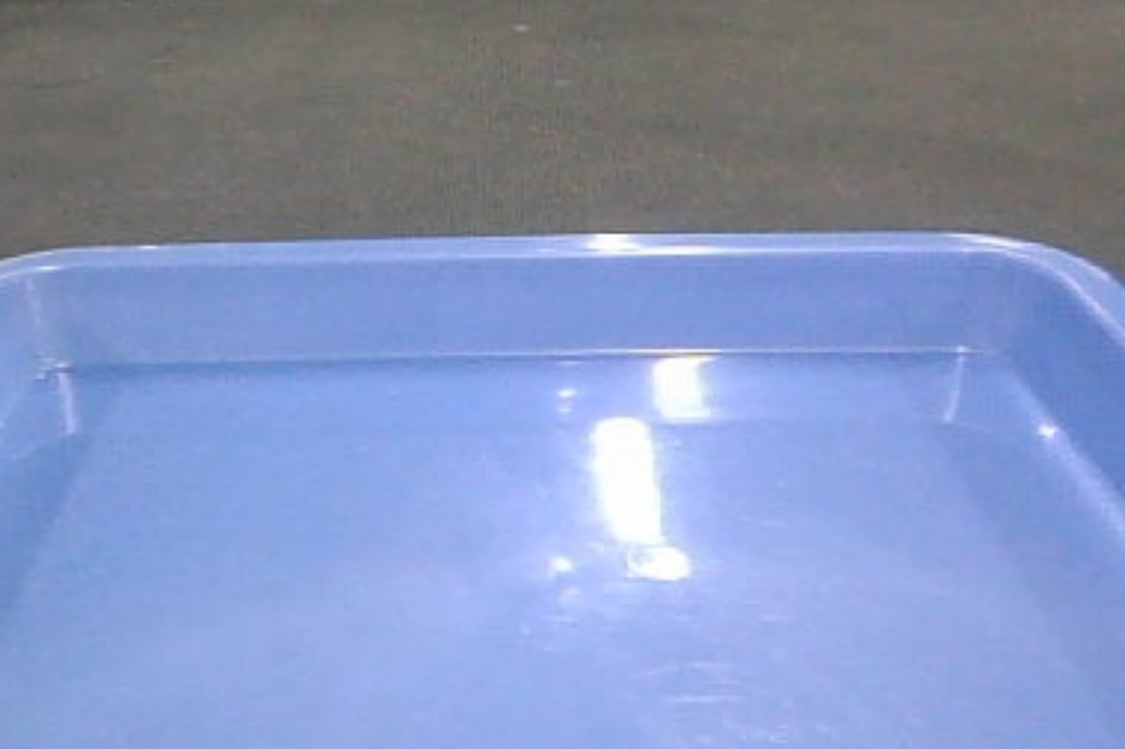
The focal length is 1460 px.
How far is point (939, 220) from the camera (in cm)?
54.9
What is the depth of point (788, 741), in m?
0.277
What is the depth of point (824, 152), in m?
0.618
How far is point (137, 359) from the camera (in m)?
0.430
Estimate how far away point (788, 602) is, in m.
0.317
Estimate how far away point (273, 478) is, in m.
0.371
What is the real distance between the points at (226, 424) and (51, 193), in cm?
23.8
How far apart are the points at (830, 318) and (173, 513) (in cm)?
19.8
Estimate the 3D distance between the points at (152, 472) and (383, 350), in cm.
8.6
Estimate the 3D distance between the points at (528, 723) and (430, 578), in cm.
5.5
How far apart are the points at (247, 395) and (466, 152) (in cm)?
24.4
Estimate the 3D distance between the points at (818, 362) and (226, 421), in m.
0.171
